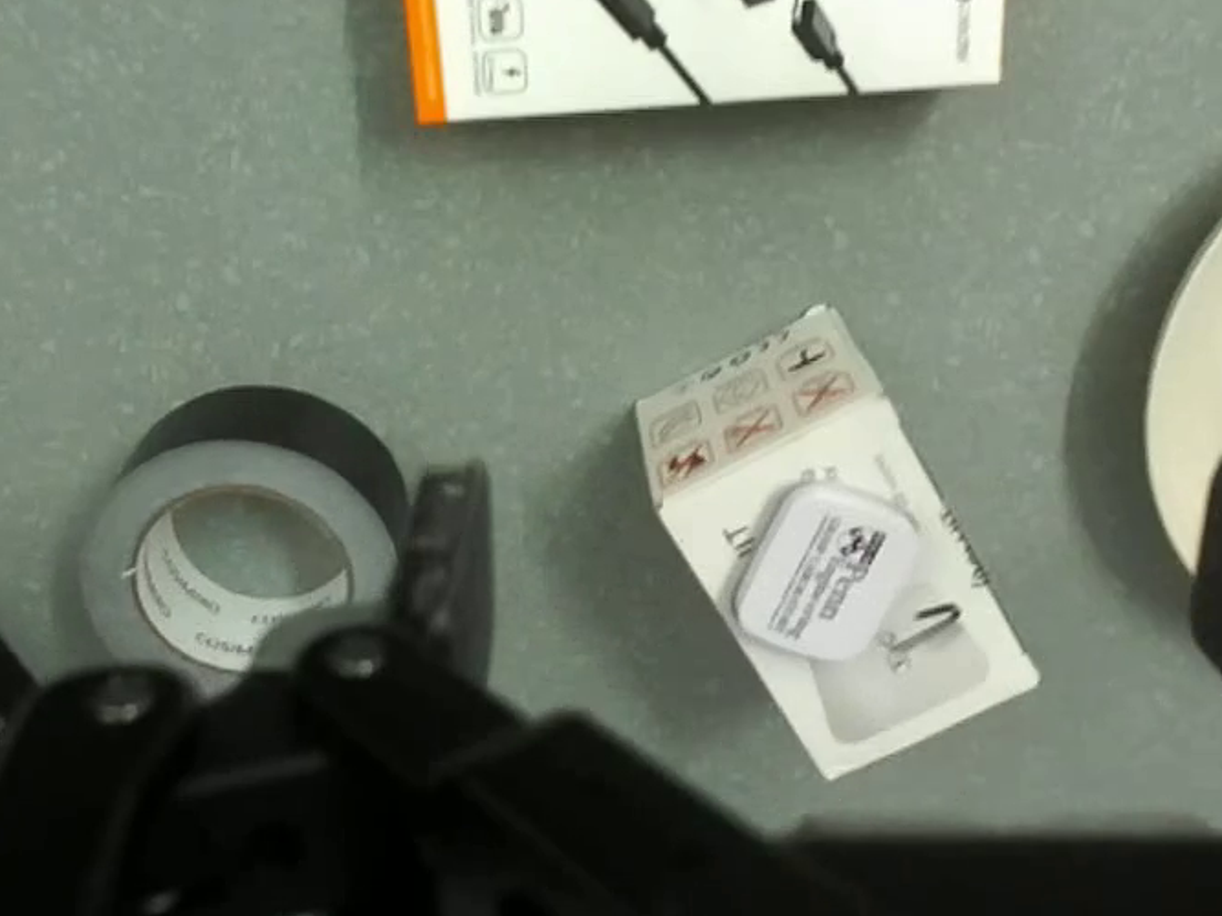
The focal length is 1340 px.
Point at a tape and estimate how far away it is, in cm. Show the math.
Pixel: (261, 442)
Edge pixels: (88, 613), (384, 443)
Apparent span = sqrt((384 - 88)^2 + (613 - 443)^2) = 341 px
Real span ≈ 12.8 cm
Distance from the camera = focal length * real span / apparent span = 1340 * 12.8 / 341 = 50.3 cm
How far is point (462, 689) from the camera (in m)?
0.110
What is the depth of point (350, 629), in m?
0.117
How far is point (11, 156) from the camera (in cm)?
49.1
